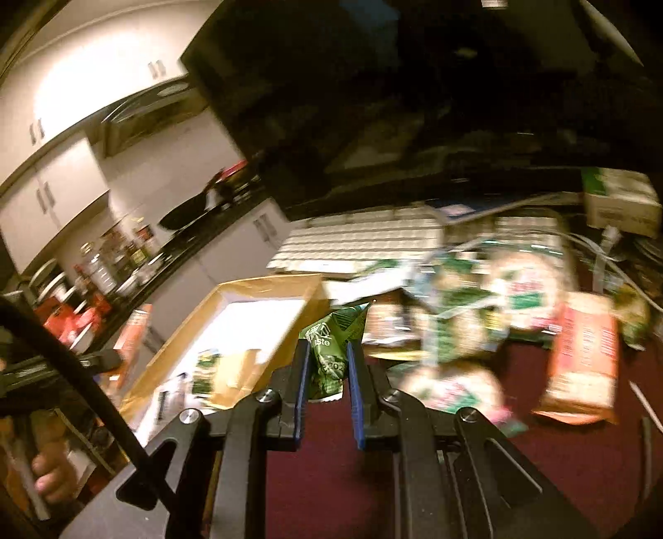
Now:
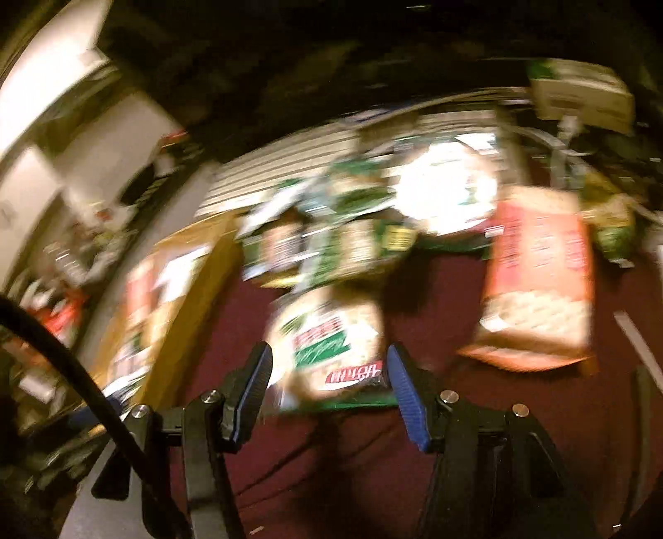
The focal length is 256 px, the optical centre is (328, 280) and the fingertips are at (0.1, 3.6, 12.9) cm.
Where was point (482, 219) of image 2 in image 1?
[548, 318]
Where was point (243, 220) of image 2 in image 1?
[326, 285]
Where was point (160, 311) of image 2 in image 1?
[231, 357]
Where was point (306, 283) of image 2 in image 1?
[435, 358]
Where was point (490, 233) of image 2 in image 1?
[553, 329]
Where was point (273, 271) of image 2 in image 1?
[384, 344]
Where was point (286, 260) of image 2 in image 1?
[396, 336]
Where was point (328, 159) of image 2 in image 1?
[416, 245]
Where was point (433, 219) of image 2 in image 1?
[515, 315]
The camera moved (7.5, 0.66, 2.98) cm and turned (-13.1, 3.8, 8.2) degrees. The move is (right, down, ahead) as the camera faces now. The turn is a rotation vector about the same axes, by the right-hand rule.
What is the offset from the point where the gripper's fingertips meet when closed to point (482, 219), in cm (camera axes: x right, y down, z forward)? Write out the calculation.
Same point in image 1: (548, 318)
Lens distortion: too large to triangulate
Estimated depth ≈ 12.8 cm
Right of the camera ≈ 9.0 cm
Down from the camera ≈ -3.5 cm
From the fingertips = (right, down, depth) − fingertips = (9.0, -3.5, 12.8) − (0.1, 3.6, 12.9) = (8.9, -7.1, -0.1) cm
Is that point where the fingertips would close? no
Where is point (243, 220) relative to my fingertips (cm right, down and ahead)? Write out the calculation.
Same point in image 1: (326, 285)
Lens distortion: too large to triangulate
Estimated depth ≈ 27.9 cm
Right of the camera ≈ -9.9 cm
Down from the camera ≈ -6.9 cm
From the fingertips = (right, down, depth) − fingertips = (-9.9, -6.9, 27.9) − (0.1, 3.6, 12.9) = (-10.0, -10.5, 15.0) cm
Is that point where the fingertips would close? no
